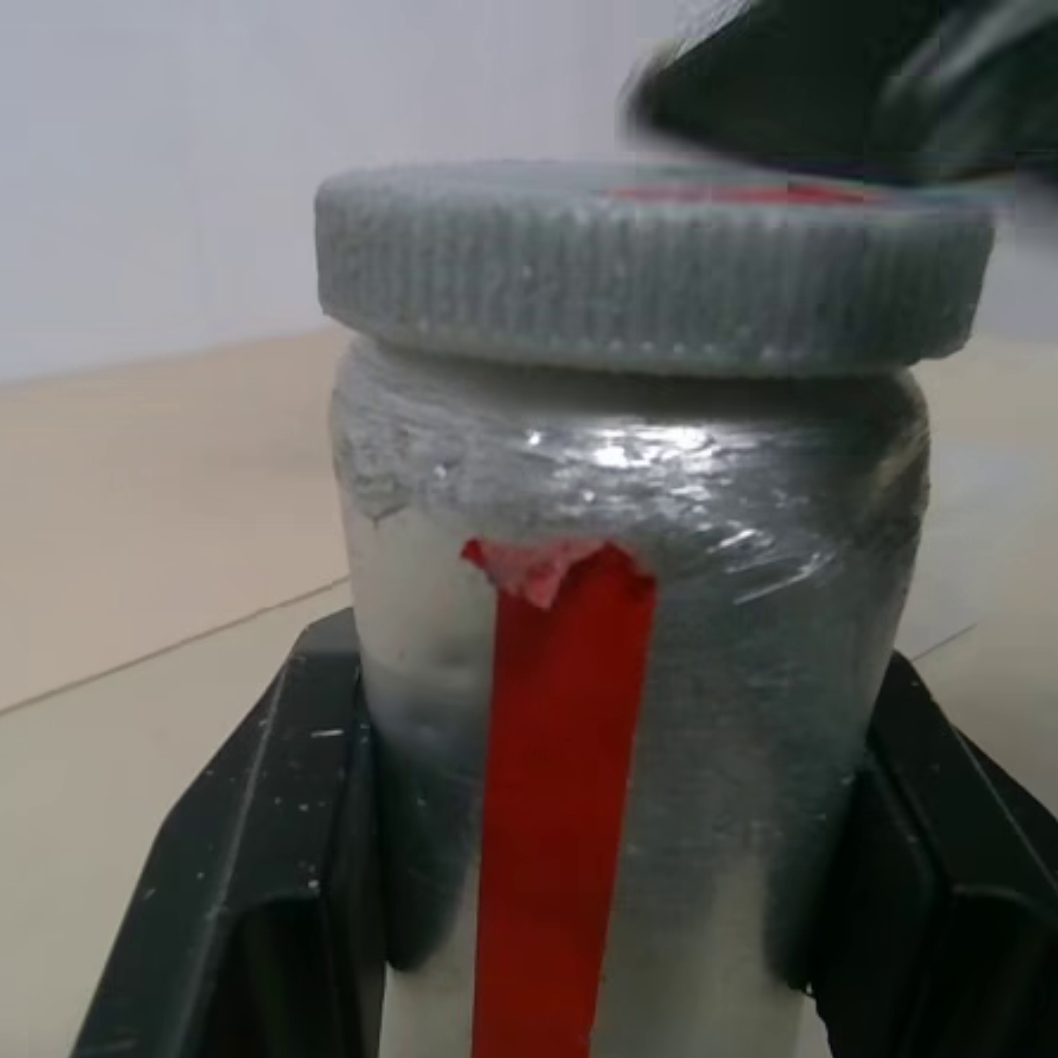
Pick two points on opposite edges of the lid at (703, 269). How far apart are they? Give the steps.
Physical size ≈ 4.3 cm
Opposite edges: (316, 254), (982, 281)
Apparent size = √((982 - 316)² + (281 - 254)²) = 667 px
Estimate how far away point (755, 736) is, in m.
0.06
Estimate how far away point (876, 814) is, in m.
0.07
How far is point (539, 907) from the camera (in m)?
0.07
